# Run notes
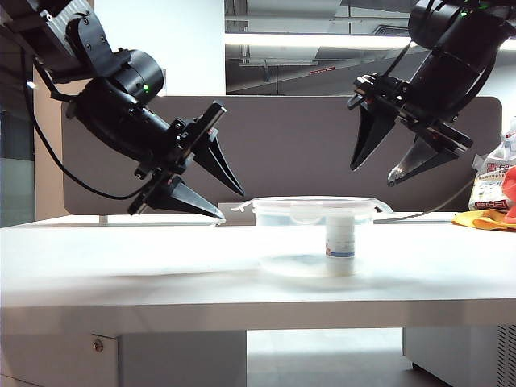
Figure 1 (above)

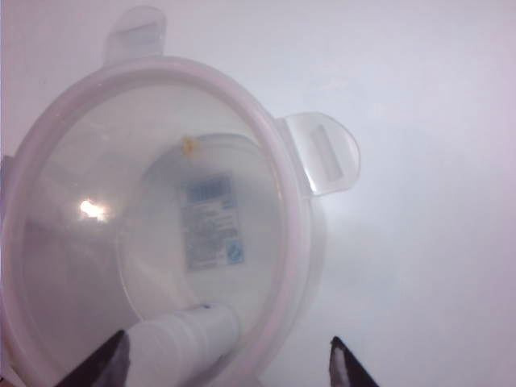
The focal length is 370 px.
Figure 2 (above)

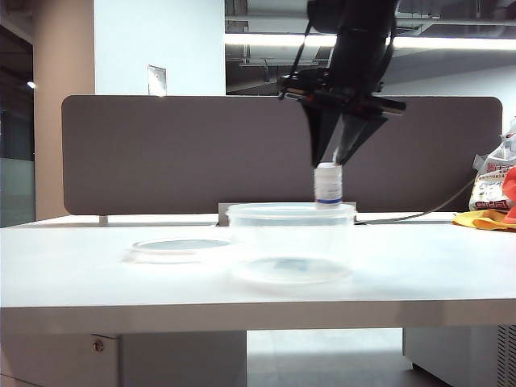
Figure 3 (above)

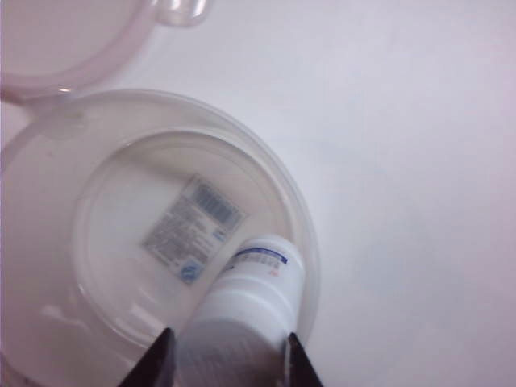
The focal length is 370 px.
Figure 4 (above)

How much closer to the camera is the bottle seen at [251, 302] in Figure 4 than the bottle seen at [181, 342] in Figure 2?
5.3 cm.
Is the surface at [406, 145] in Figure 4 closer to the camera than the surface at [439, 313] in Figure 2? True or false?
False.
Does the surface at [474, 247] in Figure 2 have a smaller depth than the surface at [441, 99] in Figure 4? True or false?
True.
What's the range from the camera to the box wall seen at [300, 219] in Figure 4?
22.9 cm.
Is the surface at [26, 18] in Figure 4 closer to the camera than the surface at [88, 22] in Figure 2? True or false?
True.
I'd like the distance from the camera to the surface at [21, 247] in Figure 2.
18.7 cm.
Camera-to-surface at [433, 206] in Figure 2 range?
19.8 cm.
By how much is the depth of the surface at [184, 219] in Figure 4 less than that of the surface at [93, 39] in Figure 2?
6.5 cm.
